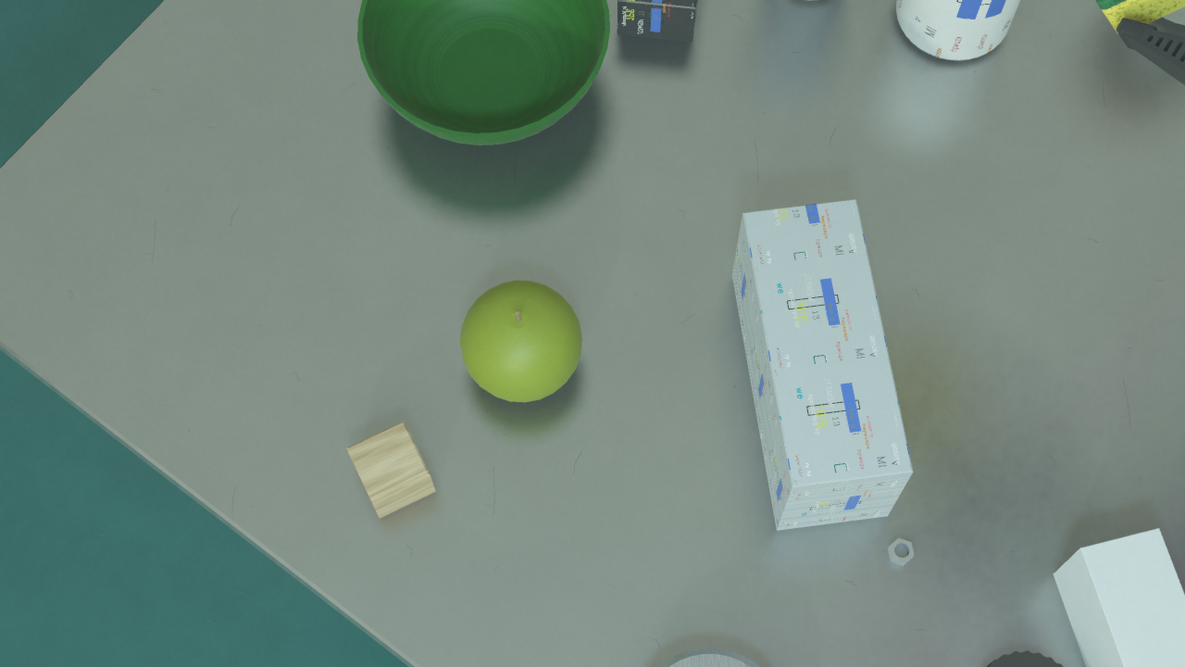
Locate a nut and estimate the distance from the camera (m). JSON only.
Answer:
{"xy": [902, 544], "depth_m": 0.968}

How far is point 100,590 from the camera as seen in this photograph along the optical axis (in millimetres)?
1757

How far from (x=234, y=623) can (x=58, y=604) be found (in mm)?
184

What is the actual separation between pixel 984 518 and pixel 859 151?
24.3 cm

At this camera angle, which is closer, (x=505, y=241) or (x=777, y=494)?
(x=777, y=494)

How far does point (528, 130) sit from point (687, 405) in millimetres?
188

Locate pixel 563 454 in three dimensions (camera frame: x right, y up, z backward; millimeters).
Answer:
(-17, -71, -994)

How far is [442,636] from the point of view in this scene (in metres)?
0.95

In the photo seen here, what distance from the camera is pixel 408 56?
107.6 cm

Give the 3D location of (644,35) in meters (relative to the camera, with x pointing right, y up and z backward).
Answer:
(0.034, 0.191, -1.093)

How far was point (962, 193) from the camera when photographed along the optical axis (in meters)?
1.05

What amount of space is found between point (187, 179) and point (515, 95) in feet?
0.69

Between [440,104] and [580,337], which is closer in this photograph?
[580,337]

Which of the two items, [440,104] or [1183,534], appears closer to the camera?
[1183,534]

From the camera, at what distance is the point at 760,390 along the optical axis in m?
0.97

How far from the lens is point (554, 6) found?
108.2 cm

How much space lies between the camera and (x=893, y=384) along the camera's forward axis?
91.3 centimetres

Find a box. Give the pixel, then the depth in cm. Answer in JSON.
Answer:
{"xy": [818, 365], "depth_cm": 91.7}

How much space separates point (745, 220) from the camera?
94.9cm
